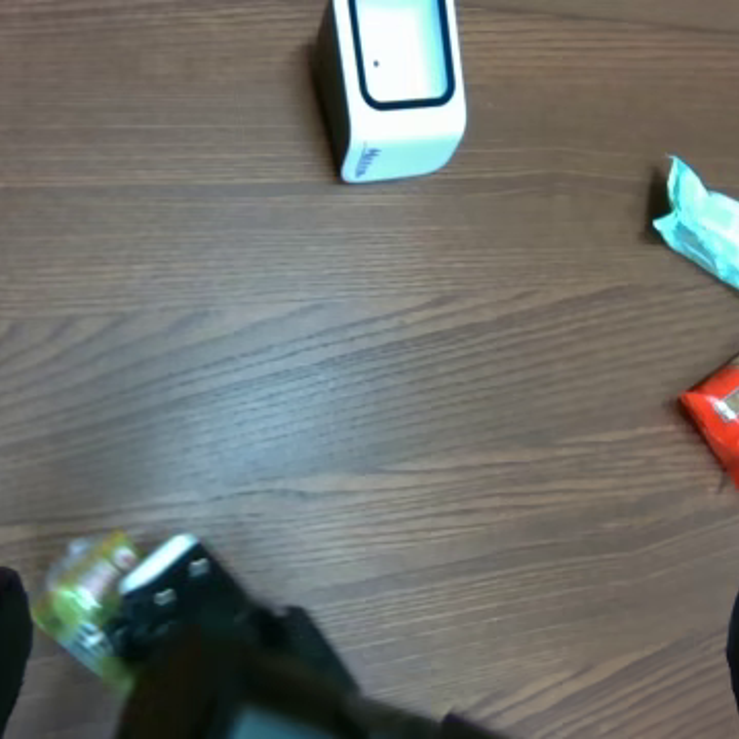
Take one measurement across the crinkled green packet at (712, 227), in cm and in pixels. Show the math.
Physical span ~ 6.4 cm
Edges: (694, 262), (729, 199)
Span in pixels = sqrt((729 - 694)**2 + (262 - 199)**2) = 72 px
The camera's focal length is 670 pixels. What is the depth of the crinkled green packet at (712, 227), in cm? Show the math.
Depth = focal length * physical span / span in pixels = 670 * 6.4 / 72 = 59.6 cm
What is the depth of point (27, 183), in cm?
43.2
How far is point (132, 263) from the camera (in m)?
0.442
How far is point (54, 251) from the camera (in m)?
0.429
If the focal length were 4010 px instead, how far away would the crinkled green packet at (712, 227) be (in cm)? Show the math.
Depth = focal length * physical span / span in pixels = 4010 * 6.4 / 72 = 356.4 cm
